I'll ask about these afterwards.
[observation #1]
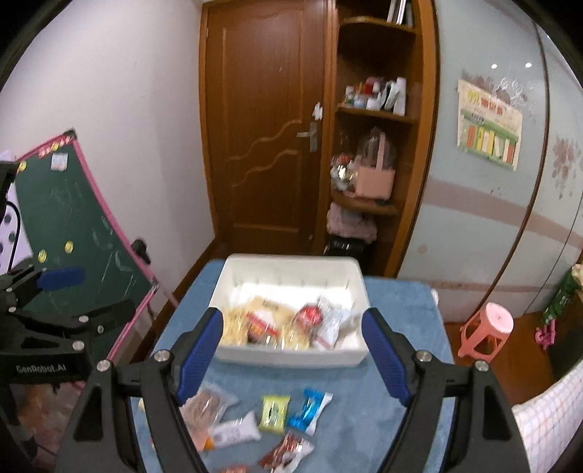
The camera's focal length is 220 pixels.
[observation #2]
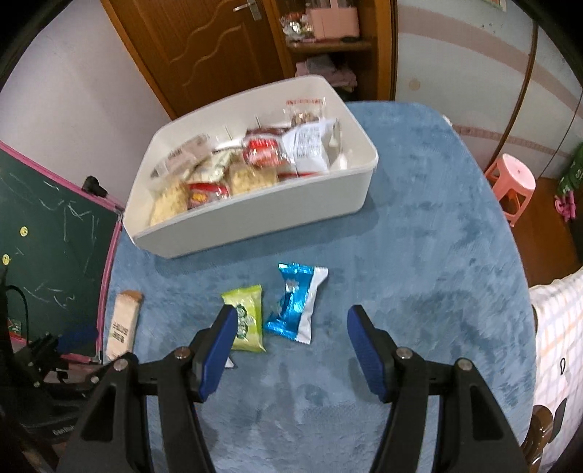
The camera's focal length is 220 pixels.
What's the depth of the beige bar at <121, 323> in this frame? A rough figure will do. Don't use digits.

twenty-six centimetres

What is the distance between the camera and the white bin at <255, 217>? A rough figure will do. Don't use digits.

twenty-four centimetres

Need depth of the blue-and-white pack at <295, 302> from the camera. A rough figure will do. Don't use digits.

twenty-one centimetres

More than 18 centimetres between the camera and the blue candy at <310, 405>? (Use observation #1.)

yes

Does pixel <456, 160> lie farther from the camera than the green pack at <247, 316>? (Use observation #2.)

yes

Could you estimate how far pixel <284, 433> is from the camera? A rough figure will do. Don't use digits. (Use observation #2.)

eighteen centimetres

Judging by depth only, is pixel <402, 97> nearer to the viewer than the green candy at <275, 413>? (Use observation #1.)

no

